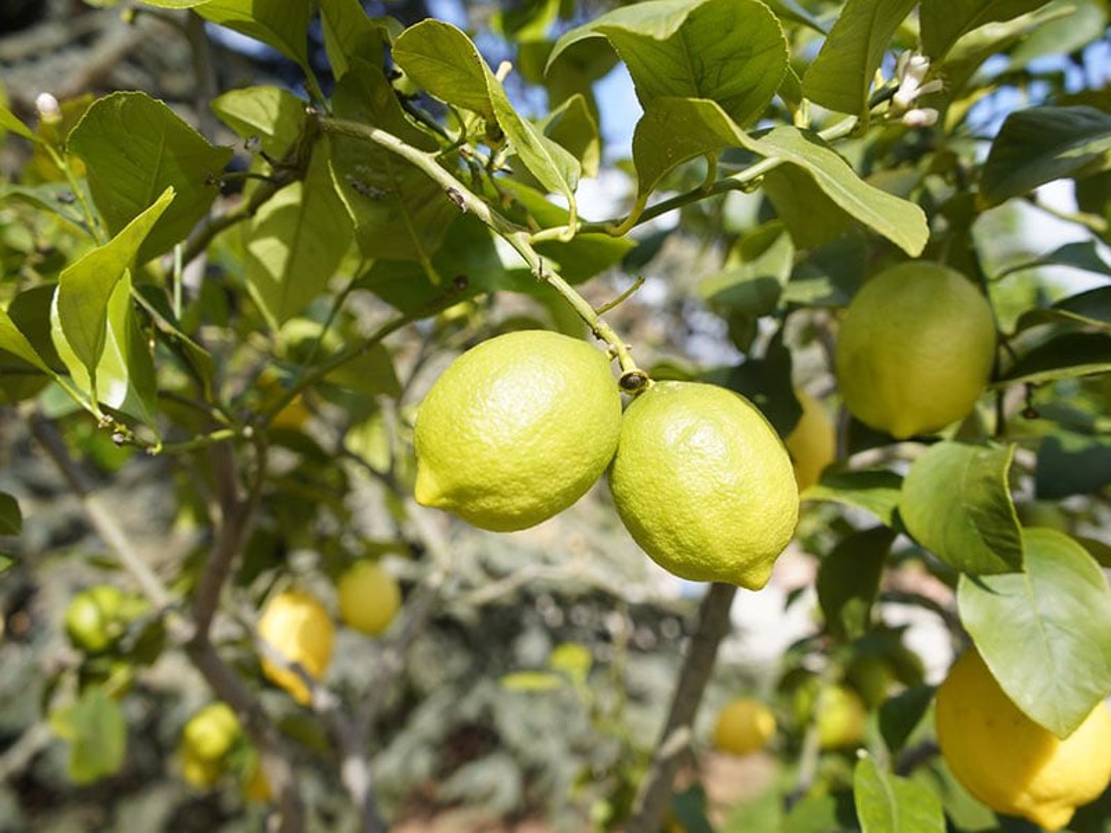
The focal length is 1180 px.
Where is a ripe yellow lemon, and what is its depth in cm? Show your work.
Location: (704, 482)
Edges: (649, 388), (763, 585)
Apparent size = √((763 - 649)² + (585 - 388)²) = 228 px
Physical size ≈ 7.8 cm
Depth = focal length · physical size / apparent size = 1180 · 7.8 / 228 = 40.4 cm
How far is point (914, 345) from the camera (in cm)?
50.4
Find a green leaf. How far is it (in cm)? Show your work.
Location: (781, 143)
Edges: (639, 121), (925, 218)
Apparent size = √((925 - 639)² + (218 - 121)²) = 302 px
Physical size ≈ 9.5 cm
Depth = focal length · physical size / apparent size = 1180 · 9.5 / 302 = 37.1 cm
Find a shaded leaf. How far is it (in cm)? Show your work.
Location: (146, 167)
Edges: (92, 104), (196, 222)
Apparent size = √((196 - 92)² + (222 - 104)²) = 157 px
Physical size ≈ 6.1 cm
Depth = focal length · physical size / apparent size = 1180 · 6.1 / 157 = 45.8 cm
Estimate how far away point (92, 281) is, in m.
0.405
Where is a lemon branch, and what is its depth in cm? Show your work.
Location: (502, 231)
Edges: (321, 117), (646, 375)
Apparent size = √((646 - 321)² + (375 - 117)²) = 415 px
Physical size ≈ 14.2 cm
Depth = focal length · physical size / apparent size = 1180 · 14.2 / 415 = 40.4 cm
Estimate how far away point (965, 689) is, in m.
0.545
